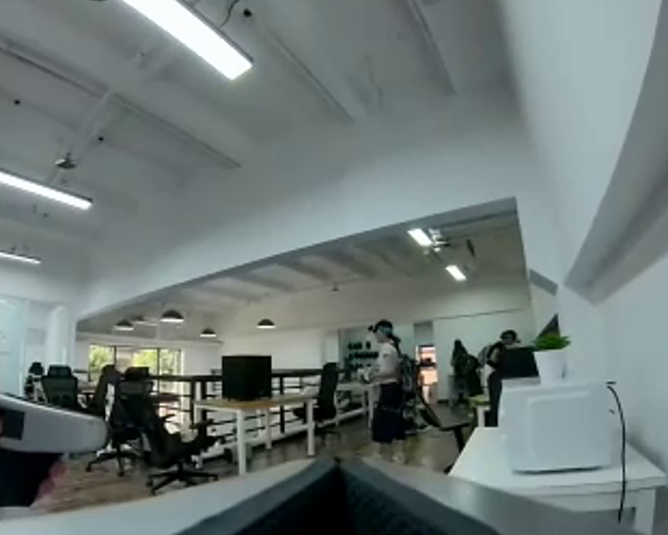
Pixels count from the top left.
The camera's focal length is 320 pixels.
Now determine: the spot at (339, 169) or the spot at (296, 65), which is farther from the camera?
the spot at (339, 169)

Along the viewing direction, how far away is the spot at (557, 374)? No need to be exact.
around 0.9 m

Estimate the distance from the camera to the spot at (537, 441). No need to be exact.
around 0.7 m

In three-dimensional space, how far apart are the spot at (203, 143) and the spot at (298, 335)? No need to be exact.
around 3.2 m

